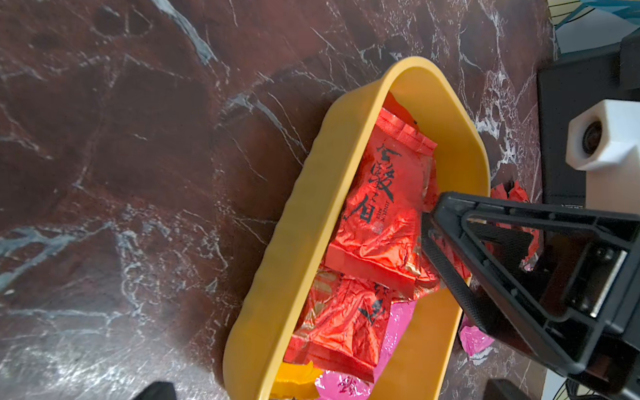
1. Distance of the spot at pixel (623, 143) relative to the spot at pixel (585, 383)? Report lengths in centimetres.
11.4 centimetres
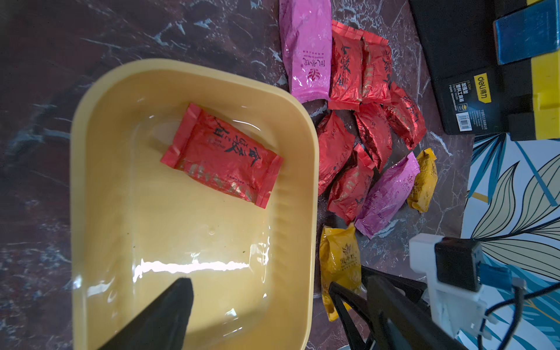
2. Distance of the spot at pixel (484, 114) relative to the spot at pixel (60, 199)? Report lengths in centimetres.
60.8 centimetres
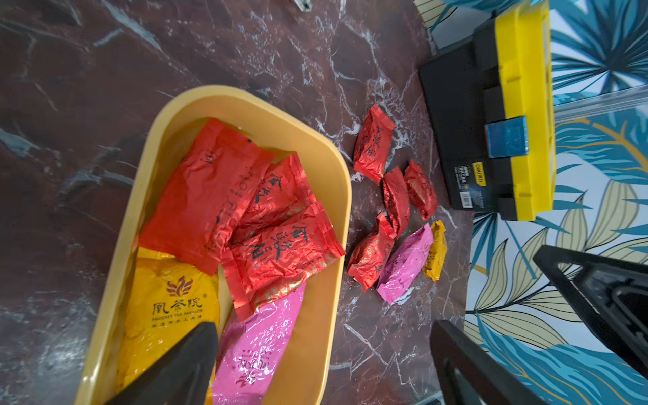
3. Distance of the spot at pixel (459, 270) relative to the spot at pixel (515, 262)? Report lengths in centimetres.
18.1 centimetres
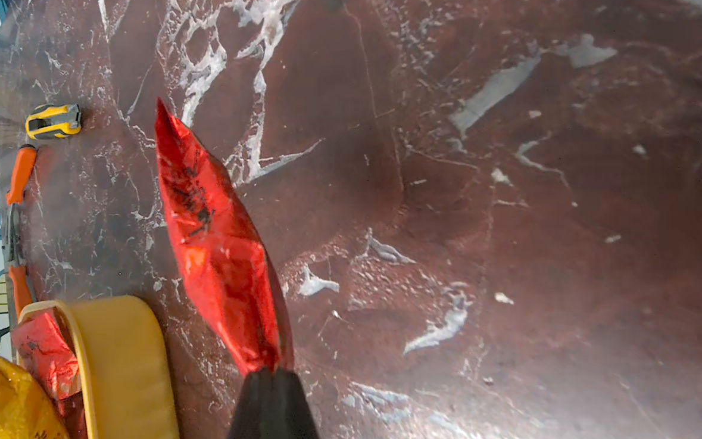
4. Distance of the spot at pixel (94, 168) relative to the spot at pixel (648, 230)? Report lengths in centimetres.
39.0 centimetres
